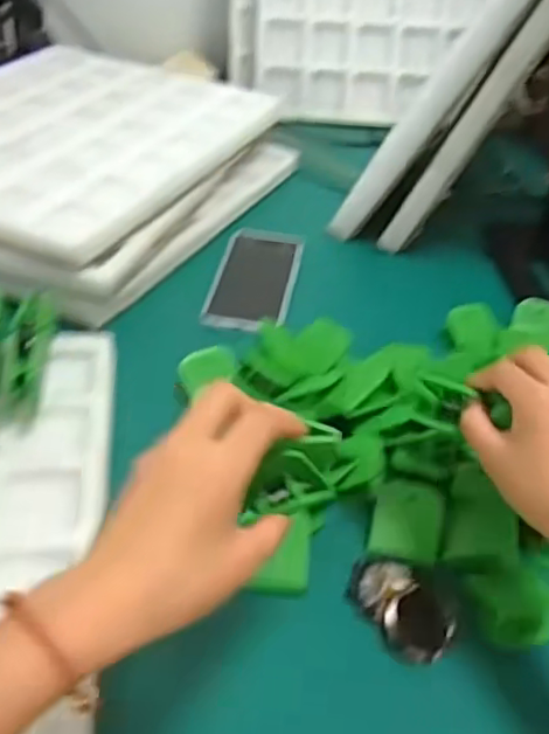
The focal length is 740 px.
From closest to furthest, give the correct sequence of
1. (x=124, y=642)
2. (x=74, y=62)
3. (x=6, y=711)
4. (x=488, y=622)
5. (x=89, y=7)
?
(x=6, y=711) < (x=124, y=642) < (x=488, y=622) < (x=74, y=62) < (x=89, y=7)

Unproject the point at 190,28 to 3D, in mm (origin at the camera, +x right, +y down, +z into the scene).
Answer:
(-153, -622, 1345)

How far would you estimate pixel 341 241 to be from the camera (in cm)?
85.6

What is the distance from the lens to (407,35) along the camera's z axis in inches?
42.54

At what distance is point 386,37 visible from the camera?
1085 mm

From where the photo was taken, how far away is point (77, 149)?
787 millimetres

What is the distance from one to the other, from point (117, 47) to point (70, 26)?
0.30m

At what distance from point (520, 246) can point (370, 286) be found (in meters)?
0.17

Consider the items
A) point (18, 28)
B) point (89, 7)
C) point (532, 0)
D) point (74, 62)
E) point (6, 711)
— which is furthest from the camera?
point (89, 7)

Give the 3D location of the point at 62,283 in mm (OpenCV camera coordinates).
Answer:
(-187, -74, 656)

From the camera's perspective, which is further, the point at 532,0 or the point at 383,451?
the point at 532,0

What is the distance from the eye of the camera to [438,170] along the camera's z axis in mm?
770

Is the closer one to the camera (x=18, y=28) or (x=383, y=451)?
(x=383, y=451)

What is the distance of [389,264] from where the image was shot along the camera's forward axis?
84.1 centimetres

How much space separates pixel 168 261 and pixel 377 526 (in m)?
0.38

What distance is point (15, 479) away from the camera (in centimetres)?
53.3

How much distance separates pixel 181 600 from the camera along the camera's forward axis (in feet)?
1.02

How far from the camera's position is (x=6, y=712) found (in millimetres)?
266

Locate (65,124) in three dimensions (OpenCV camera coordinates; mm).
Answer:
(-232, -271, 823)

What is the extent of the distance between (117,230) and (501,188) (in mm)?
543

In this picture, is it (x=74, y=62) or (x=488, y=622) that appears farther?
(x=74, y=62)

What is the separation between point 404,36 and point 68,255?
0.69 m

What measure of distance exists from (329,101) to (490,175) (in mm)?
283
